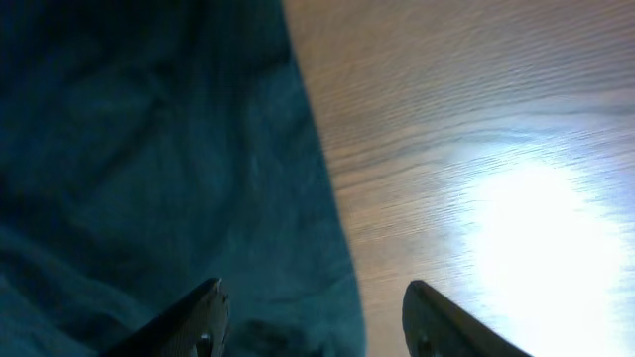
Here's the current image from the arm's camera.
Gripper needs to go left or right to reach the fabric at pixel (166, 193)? left
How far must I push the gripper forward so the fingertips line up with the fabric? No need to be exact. 0.11 meters
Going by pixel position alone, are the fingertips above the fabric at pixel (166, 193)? no
